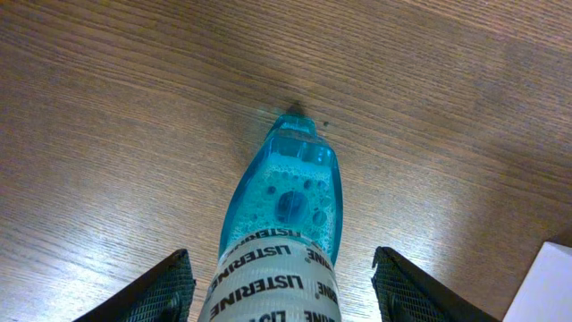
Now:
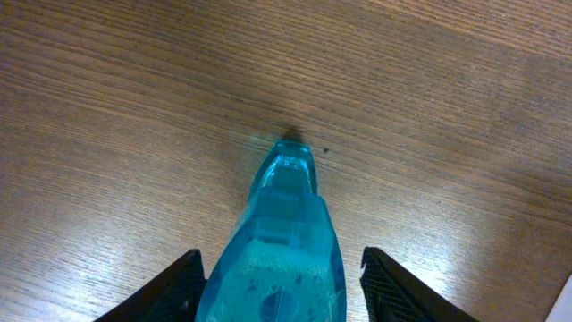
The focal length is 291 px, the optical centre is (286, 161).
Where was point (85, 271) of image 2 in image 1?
[103, 233]
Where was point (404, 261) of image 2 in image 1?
[395, 228]
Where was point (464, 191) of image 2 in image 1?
[450, 164]
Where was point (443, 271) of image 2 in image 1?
[431, 237]
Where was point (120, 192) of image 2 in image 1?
[137, 160]
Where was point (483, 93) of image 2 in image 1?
[468, 74]
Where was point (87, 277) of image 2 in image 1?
[105, 239]
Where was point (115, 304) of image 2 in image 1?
[130, 265]
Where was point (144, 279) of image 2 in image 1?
[157, 242]
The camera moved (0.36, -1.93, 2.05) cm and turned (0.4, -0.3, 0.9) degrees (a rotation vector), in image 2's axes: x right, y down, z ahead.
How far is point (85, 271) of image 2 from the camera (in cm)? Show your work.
Same point in image 1: (103, 233)
Lens distortion: small
With the camera's turn undone = (103, 233) rotated by (-0.4, 0.3, -0.9) degrees = (106, 238)
Disparity in y = 238 - 271 = -33 px
Pixels from centre = 238 - 161 = 77 px
Depth = (focal length * move down - pixels from centre * move ahead) / disparity = (291 * (-1.93) - 77 * 2.05) / (-33) = (-561.63 - 157.85) / (-33) = -719.48 / (-33) = 21.8 cm
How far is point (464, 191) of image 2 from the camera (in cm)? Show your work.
Same point in image 1: (450, 164)
Lens distortion: small
With the camera's turn undone = (450, 164) rotated by (-0.4, 0.3, -0.9) degrees = (452, 163)
Disparity in y = 163 - 191 = -28 px
Pixels from centre = 163 - 161 = 2 px
Depth = (focal length * move down - pixels from centre * move ahead) / disparity = (291 * (-1.93) - 2 * 2.05) / (-28) = (-561.63 - 4.1) / (-28) = -565.73 / (-28) = 20.2 cm
